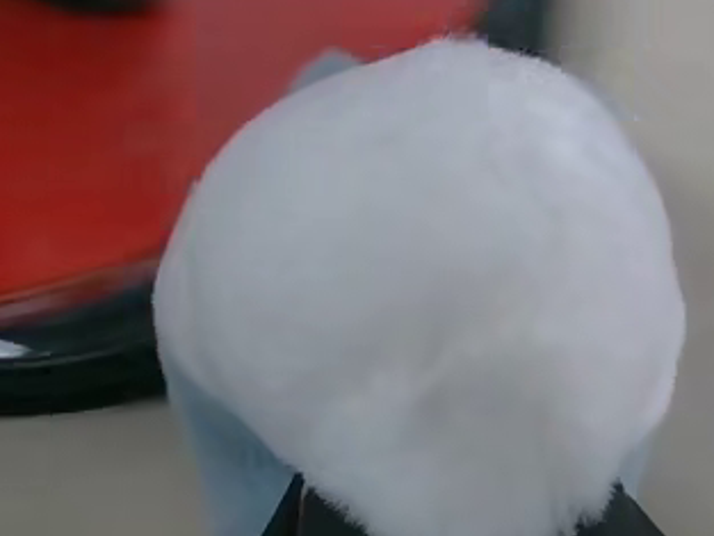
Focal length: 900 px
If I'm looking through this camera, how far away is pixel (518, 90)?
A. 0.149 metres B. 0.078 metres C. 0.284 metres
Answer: B
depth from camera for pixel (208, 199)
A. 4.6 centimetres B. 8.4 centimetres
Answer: B
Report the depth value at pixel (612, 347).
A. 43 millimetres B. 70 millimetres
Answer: B
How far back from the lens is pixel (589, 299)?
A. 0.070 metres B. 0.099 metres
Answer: A
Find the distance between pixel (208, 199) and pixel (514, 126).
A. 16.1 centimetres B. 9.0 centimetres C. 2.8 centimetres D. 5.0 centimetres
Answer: C
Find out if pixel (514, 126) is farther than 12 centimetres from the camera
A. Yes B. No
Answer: B
